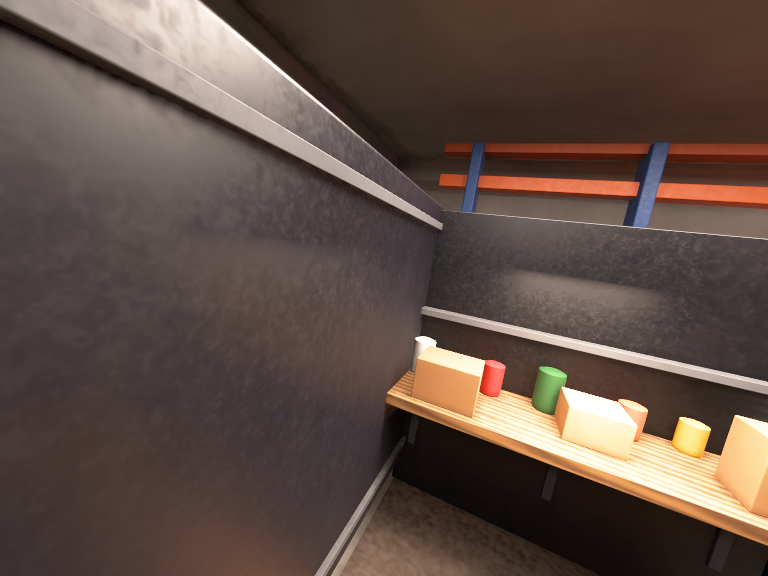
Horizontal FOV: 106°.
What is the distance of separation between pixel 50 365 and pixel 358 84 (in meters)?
3.388

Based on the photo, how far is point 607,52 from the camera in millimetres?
2071

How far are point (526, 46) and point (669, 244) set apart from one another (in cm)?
169.5

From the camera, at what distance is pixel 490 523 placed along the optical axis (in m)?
2.216

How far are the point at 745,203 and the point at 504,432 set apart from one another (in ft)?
9.985

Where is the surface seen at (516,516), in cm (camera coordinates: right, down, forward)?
(97.4, 168.0, 213.4)

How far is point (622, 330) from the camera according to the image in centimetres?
180.1

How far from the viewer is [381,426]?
185.0 cm

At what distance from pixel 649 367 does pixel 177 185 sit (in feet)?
7.967

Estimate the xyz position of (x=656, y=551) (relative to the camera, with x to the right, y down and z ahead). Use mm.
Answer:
(1703, 1647, 1815)

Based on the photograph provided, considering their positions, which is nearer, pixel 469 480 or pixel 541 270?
pixel 541 270

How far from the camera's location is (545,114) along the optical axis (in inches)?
118.85

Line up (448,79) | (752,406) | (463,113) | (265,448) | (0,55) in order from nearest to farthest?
(0,55)
(265,448)
(752,406)
(448,79)
(463,113)

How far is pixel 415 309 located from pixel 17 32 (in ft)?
6.224

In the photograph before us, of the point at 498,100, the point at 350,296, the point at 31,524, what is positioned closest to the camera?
the point at 31,524

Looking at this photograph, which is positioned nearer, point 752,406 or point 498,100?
point 752,406

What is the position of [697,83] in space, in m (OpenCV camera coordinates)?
(2.425, -1.582, 2.246)

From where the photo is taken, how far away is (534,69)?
2.361m

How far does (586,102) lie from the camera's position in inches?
106.48

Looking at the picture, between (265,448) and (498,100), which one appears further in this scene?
(498,100)

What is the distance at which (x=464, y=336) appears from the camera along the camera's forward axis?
2.189 m

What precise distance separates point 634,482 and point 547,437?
36.9 cm

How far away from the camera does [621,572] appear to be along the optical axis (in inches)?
74.69
